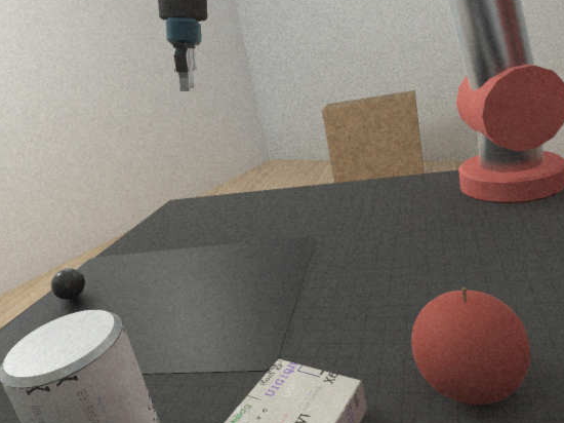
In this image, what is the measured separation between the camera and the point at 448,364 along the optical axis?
296 mm

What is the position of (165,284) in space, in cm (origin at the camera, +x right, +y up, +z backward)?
(-14.7, -9.2, -59.1)

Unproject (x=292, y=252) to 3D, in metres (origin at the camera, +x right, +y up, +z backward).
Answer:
(0.014, -0.053, -0.603)

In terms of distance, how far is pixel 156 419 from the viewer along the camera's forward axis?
335mm

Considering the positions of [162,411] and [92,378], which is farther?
[162,411]

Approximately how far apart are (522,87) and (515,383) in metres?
0.397

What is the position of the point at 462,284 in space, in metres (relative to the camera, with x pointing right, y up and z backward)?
(0.180, -0.073, -0.457)

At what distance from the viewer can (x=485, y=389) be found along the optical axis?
291mm

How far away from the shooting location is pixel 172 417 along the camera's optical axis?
374mm

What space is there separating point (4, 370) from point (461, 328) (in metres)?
0.281

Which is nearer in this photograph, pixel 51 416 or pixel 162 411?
pixel 51 416

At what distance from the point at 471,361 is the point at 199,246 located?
466 millimetres

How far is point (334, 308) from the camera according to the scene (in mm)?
466

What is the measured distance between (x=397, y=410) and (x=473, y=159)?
0.470 metres

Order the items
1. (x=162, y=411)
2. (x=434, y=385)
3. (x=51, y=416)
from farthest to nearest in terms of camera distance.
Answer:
(x=162, y=411) > (x=434, y=385) > (x=51, y=416)

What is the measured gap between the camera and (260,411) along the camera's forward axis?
1.053 ft

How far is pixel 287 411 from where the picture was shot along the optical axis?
0.316 m

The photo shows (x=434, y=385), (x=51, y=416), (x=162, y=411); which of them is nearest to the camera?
(x=51, y=416)

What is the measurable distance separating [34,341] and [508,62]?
1.886 feet

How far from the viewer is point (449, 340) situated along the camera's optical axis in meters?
0.297

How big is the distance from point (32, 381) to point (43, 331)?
0.053m

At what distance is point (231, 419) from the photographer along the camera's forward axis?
1.049 ft

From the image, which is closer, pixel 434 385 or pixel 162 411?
pixel 434 385
